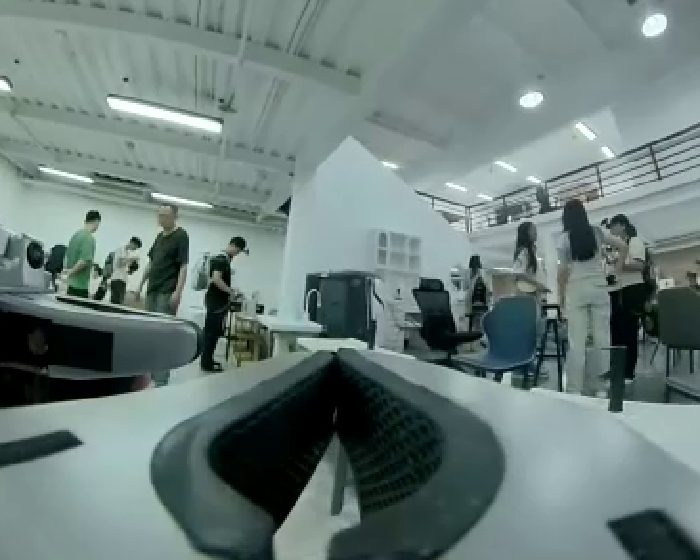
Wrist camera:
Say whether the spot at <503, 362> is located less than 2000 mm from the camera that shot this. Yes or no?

yes

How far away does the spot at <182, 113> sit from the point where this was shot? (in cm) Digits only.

213.3

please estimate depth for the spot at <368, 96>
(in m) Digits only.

1.975

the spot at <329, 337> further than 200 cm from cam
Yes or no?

yes

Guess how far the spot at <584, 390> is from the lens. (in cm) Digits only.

199.0

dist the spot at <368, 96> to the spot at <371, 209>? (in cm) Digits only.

255.6

